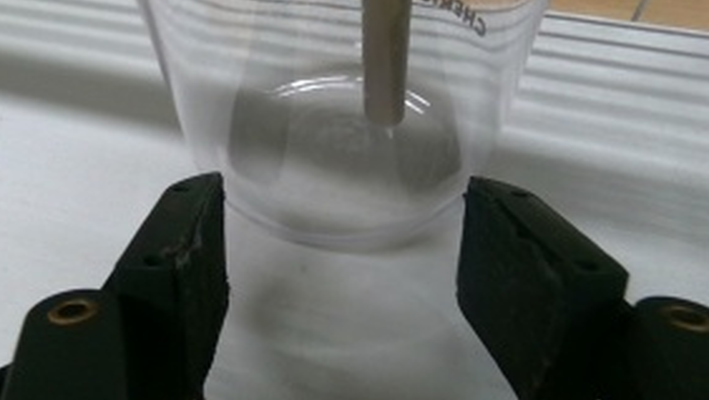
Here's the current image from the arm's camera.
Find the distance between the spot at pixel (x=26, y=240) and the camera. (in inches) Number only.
5
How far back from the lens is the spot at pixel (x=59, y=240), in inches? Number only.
5
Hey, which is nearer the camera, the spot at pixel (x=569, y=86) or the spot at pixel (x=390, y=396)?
spot at pixel (x=390, y=396)
